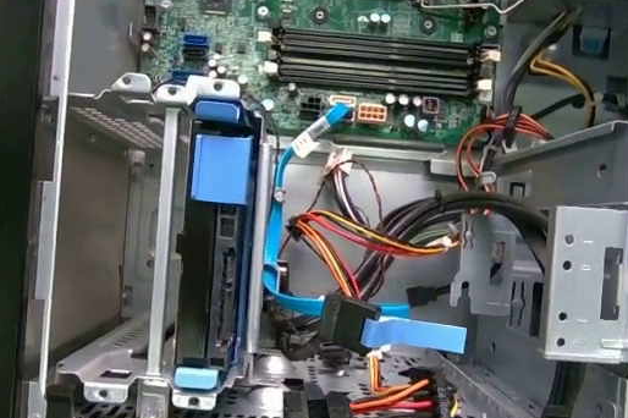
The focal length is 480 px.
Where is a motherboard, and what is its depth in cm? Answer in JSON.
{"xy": [308, 16], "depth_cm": 33.1}
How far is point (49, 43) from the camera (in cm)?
17.8
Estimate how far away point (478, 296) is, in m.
0.291
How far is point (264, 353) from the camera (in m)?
0.288
